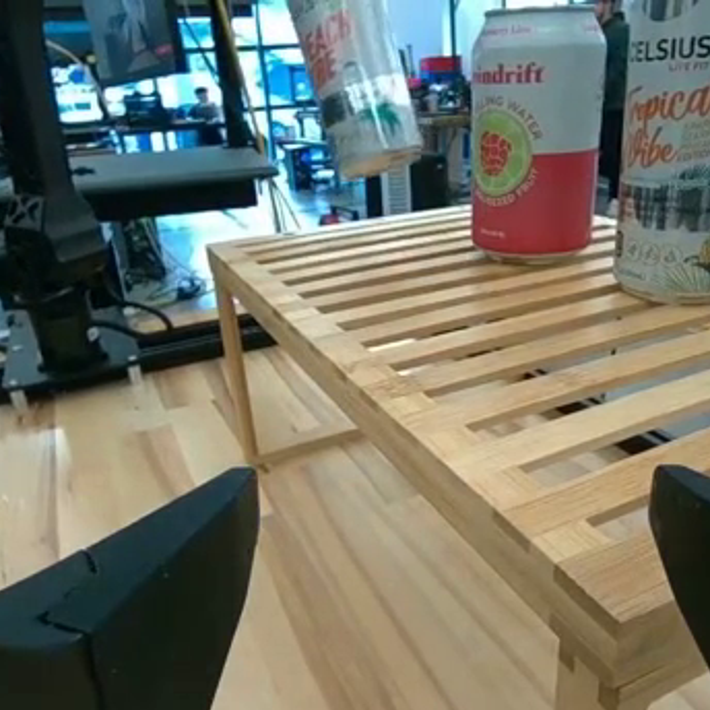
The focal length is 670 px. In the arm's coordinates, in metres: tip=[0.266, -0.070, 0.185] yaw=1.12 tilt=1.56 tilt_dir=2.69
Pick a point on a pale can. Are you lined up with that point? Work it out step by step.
Pale can: at (539, 50)
Where the gripper would land, going straight down: (466, 643)
Error right in the image ≈ 0.059 m
Error up in the image ≈ 0.245 m
Image right, in the arm's axes = (cos(yaw), sin(yaw)) = (cos(1.12), sin(1.12)) = (0.436, 0.900)
Image up, in the arm's axes = (-sin(yaw), cos(yaw)) = (-0.900, 0.436)
Move = error right * image right + error up * image up = 0.059 * (0.436, 0.900) + 0.245 * (-0.900, 0.436) = (-0.195, 0.160) m
New position = tip + move = (0.266, -0.070) + (-0.195, 0.160) = (0.071, 0.090) m
Length of the move = sqrt((-0.195)^2 + 0.160^2) = 0.252 m
Lined up (within 0.02 m)? 0.252 >= 0.02, so no
